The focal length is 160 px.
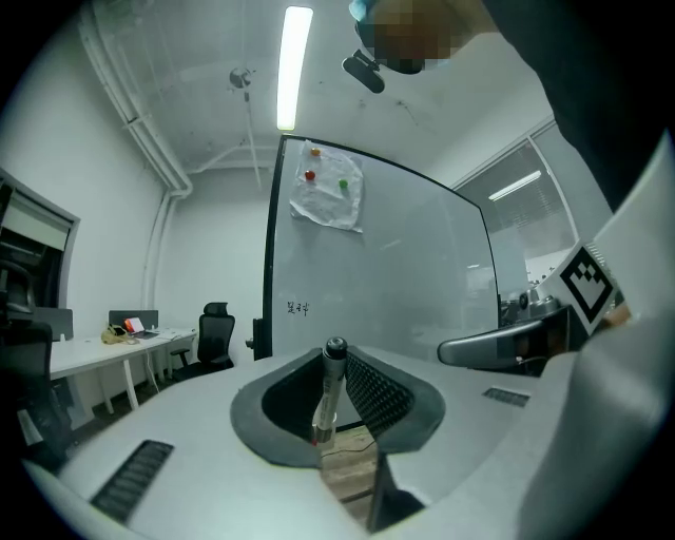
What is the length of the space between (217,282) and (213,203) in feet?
4.091

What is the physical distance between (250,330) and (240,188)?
2.182 meters

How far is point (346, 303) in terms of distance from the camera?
38.5 cm

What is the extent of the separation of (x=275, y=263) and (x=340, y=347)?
0.954 feet

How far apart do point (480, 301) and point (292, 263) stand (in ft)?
2.802

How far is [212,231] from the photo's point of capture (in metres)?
1.916

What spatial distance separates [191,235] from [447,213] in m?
2.845

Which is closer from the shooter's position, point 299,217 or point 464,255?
point 299,217

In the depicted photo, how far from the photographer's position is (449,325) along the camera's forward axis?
0.502 meters

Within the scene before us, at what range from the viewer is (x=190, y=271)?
1.701m

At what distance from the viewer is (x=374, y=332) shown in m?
0.396

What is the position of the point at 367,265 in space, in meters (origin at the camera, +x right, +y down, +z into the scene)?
(0.083, -0.013, 0.424)

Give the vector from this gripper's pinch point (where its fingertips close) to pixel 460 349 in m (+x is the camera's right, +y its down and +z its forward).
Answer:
(0.110, 0.023, 0.009)

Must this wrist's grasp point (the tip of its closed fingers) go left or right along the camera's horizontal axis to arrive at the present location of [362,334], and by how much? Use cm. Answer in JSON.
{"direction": "right", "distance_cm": 5.7}

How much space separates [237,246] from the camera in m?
2.011

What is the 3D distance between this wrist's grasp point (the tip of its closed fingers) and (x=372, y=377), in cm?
3.8

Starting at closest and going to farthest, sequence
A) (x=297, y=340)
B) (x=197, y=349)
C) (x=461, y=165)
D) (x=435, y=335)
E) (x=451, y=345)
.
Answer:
(x=451, y=345) → (x=297, y=340) → (x=435, y=335) → (x=197, y=349) → (x=461, y=165)

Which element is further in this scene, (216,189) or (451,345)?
(216,189)

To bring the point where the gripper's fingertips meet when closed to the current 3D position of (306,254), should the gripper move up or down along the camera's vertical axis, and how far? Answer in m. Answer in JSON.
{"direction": "up", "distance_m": 0.090}

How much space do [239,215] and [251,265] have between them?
803 mm

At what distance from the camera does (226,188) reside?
2090 millimetres

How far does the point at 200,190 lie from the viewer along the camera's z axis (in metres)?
1.925

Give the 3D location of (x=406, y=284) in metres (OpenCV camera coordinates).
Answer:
(0.212, 0.043, 0.458)

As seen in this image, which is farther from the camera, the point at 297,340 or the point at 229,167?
the point at 229,167

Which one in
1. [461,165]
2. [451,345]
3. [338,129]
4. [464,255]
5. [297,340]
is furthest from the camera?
[338,129]

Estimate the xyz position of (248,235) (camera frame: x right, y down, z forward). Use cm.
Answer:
(-127.1, -49.4, 209.0)

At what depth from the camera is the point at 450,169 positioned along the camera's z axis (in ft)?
5.262
